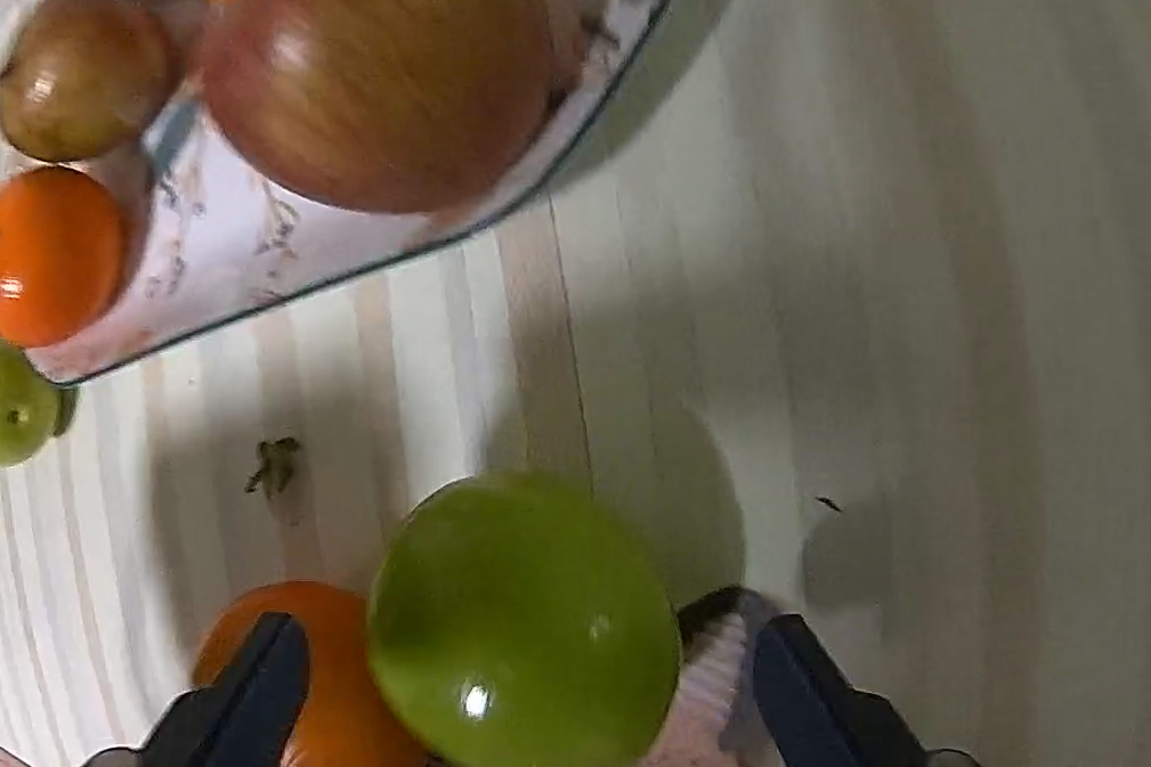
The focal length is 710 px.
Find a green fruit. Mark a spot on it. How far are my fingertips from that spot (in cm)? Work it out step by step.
Where the fingertips would meet: at (534, 630), depth ≈ 12.9 cm
Green fruit: at (524, 637), depth ≈ 10.6 cm
Forward = object depth − fingertip depth = 10.6 − 12.9 = -2.3 cm
Right of the fingertips ≈ -0.2 cm
Down from the fingertips ≈ -0.5 cm
Distance = √(forward² + right² + down²) = √((-2.3)² + (-0.2)² + (-0.5)²) = 2.4 cm
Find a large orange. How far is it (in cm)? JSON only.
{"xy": [353, 766], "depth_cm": 13.9}
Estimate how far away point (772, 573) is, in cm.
13.7
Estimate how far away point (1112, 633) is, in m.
0.104
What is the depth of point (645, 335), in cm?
14.6
